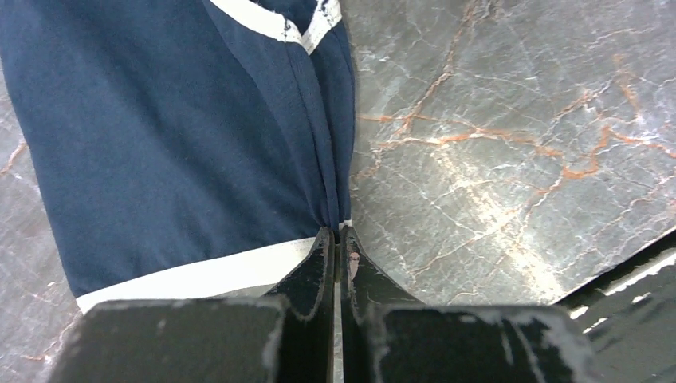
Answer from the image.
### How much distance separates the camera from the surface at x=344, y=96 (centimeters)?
about 14.7 cm

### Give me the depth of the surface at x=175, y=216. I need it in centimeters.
about 15.7 cm

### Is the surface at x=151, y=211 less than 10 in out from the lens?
yes

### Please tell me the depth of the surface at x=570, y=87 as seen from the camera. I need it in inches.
about 5.5 in

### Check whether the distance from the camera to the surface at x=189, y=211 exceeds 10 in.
no

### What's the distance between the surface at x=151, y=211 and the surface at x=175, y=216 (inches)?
about 0.5 in

